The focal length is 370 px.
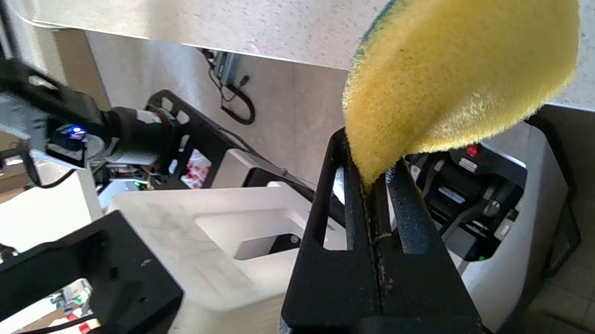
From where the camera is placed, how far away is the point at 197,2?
46.0cm

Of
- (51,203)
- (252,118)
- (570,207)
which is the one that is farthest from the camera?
(252,118)

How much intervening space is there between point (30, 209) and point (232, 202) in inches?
55.92

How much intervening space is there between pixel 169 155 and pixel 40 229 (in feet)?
3.787

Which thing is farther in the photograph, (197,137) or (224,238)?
(197,137)

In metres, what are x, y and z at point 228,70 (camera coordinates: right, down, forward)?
(-0.328, -0.469, 1.795)

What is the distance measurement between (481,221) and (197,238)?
95.3 cm

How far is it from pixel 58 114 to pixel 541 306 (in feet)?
4.344

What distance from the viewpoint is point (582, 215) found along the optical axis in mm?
951

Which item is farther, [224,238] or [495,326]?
[495,326]

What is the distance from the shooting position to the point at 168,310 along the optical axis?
0.756 ft

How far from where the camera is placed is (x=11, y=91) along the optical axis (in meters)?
0.434

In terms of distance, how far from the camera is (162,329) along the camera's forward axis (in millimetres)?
234

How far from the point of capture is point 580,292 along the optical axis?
101.2cm

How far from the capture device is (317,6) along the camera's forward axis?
336mm

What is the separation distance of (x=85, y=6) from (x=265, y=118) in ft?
3.597

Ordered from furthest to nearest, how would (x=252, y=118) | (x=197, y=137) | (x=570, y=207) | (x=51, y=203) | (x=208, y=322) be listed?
(x=252, y=118)
(x=51, y=203)
(x=570, y=207)
(x=197, y=137)
(x=208, y=322)

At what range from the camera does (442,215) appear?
3.086 feet

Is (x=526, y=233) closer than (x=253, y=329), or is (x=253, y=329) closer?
(x=253, y=329)

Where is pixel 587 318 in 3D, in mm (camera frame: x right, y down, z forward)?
(845, 445, 1019)

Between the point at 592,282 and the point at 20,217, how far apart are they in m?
1.925

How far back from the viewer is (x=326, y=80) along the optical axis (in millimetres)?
1453

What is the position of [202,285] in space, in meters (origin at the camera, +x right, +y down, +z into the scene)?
(-0.060, 0.075, 0.242)
